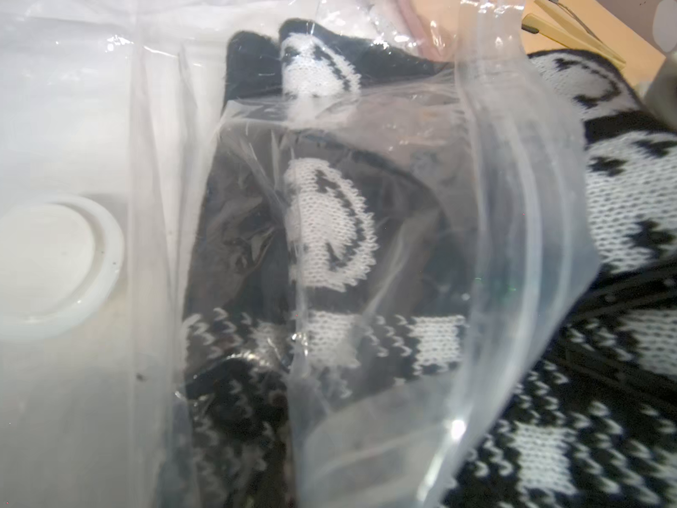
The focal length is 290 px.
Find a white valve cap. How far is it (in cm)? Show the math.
Location: (39, 267)
Opposite edges: (2, 216), (79, 322)
Size in pixels = sqrt((79 - 2)**2 + (322 - 216)**2) = 131 px
Real size ~ 5.5 cm
Depth = focal length * real size / size in pixels = 290 * 5.5 / 131 = 12.2 cm
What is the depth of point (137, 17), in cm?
19.3
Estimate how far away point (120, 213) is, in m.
0.133
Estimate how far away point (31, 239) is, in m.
0.118
